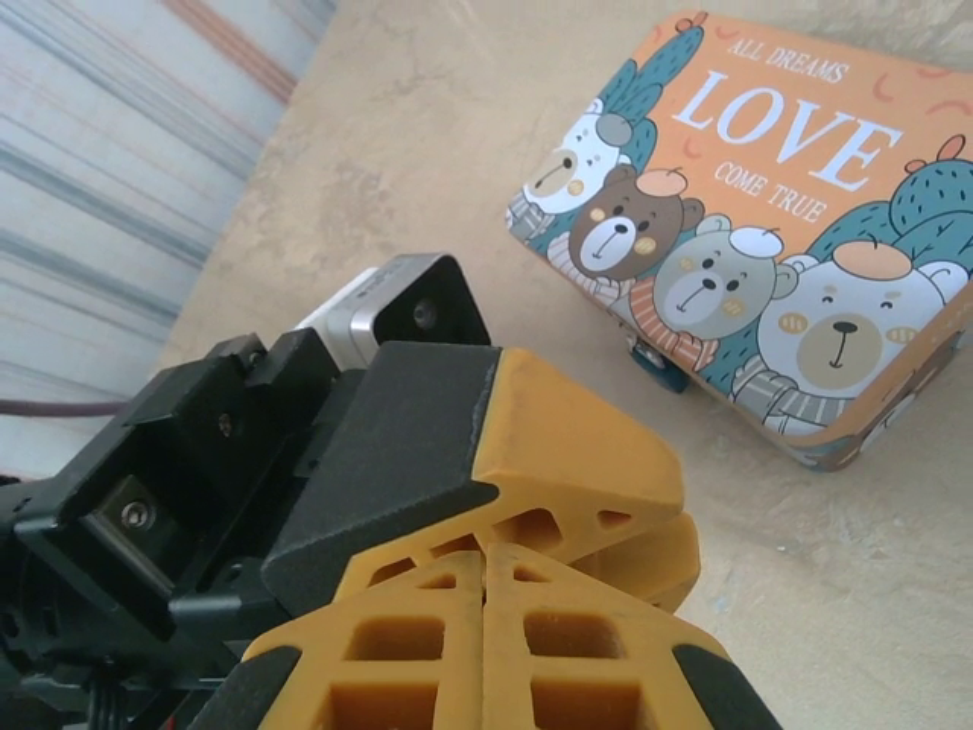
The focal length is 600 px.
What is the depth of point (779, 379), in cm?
19.4
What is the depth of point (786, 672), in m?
0.226
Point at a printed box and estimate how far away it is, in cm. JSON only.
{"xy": [791, 213], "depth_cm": 21.0}
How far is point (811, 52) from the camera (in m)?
0.227
